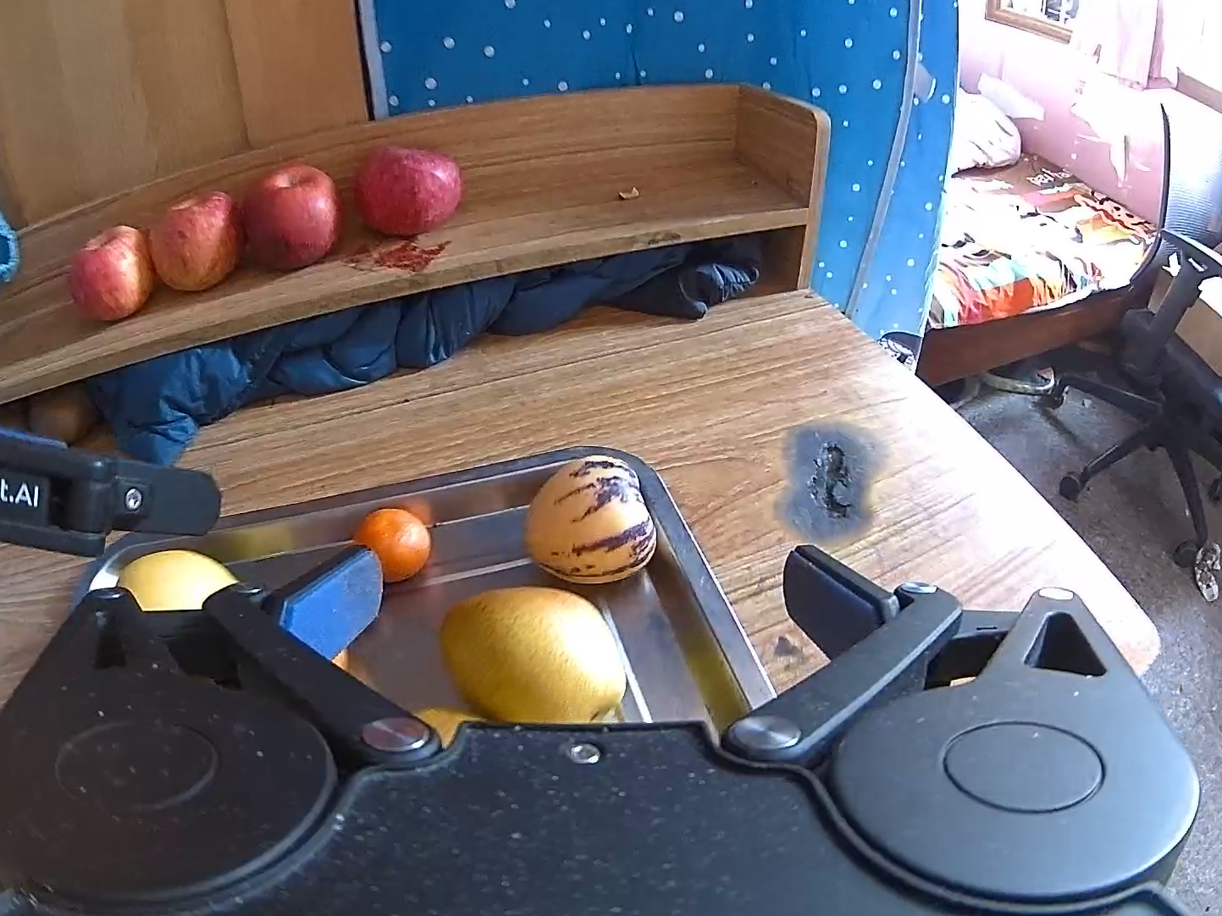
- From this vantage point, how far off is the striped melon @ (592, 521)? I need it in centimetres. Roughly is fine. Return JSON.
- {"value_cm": 24}
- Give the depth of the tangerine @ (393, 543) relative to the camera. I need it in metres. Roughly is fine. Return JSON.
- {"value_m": 0.25}
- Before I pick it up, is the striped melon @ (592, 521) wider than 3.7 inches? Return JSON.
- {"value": false}
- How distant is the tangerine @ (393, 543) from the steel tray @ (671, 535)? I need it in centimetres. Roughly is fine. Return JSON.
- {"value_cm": 12}
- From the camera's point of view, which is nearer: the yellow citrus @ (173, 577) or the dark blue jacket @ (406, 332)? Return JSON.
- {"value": "yellow citrus"}
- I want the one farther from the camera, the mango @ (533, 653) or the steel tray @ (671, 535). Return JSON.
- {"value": "steel tray"}
